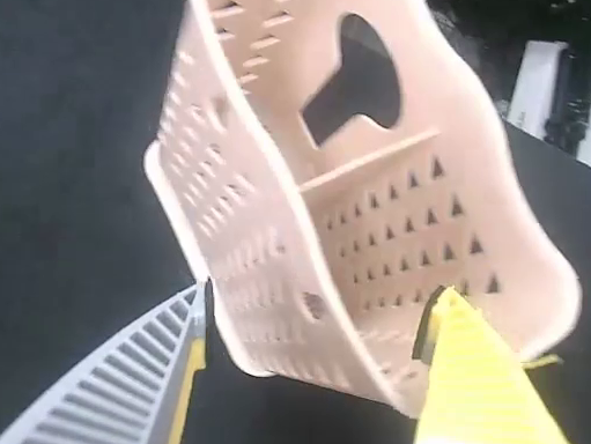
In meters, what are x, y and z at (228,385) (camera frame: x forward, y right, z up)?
(0.282, -0.036, -0.088)

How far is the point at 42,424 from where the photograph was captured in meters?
0.080

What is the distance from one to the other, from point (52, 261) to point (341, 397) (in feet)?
0.572

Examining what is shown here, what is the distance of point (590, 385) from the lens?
1.156 feet

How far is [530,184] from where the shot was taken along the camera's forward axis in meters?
0.373

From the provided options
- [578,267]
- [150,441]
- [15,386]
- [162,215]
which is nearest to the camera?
[150,441]

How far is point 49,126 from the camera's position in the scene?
11.28 inches

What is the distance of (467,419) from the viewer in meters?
0.087

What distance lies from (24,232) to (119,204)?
0.165 feet

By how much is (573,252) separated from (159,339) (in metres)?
0.344

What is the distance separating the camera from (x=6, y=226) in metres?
0.269

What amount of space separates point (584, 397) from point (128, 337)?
341 millimetres

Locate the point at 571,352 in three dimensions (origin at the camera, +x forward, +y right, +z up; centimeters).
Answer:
(35.3, 17.9, -8.4)

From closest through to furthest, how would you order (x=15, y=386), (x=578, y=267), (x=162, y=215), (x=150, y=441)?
(x=150, y=441) < (x=15, y=386) < (x=162, y=215) < (x=578, y=267)

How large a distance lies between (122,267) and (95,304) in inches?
0.92

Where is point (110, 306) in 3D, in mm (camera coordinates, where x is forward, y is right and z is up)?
(275, -98, -45)

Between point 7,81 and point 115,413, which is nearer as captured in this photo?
point 115,413

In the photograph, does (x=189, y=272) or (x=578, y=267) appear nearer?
(x=189, y=272)

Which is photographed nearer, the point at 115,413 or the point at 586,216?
the point at 115,413

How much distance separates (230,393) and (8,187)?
16.1 centimetres

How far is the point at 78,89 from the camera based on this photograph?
296 mm

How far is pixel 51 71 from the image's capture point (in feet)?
0.964

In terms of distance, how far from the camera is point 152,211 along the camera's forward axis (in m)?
0.293
